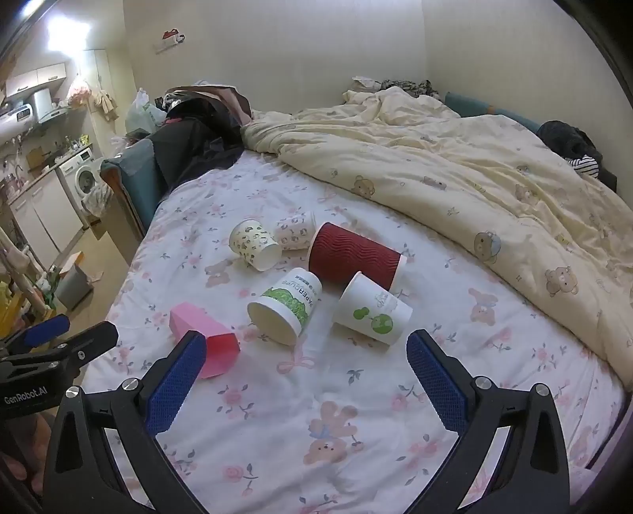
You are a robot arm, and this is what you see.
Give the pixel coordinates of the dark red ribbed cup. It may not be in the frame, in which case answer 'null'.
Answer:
column 353, row 257
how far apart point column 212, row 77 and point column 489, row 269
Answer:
I'd say 171.5 centimeters.
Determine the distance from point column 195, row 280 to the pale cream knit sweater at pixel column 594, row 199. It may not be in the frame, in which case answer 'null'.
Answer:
null
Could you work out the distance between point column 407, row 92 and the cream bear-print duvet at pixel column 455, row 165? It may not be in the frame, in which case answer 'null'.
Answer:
I'd say 105.0 centimeters.
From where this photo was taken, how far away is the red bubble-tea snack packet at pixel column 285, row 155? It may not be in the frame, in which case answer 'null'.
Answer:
null
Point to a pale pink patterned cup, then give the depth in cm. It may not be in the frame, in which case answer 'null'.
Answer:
column 294, row 233, 39.8 centimeters
